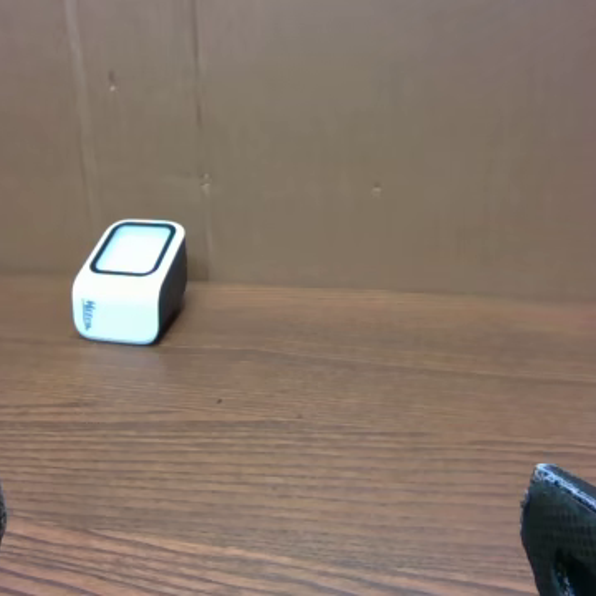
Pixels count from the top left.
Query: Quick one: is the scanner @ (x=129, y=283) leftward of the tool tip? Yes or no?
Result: yes
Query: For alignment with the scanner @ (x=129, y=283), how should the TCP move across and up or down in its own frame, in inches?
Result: 4.9 in left / 5.0 in down
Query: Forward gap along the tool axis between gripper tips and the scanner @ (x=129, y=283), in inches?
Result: roughly 15.3 in
